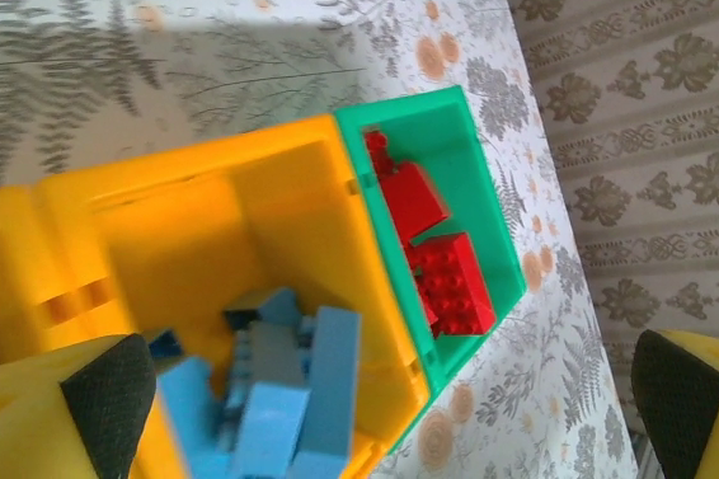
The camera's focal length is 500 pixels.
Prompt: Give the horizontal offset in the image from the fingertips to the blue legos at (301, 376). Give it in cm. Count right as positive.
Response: -3.1

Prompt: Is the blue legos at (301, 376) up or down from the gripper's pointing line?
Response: down

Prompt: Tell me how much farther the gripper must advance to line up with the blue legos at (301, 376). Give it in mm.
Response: 57

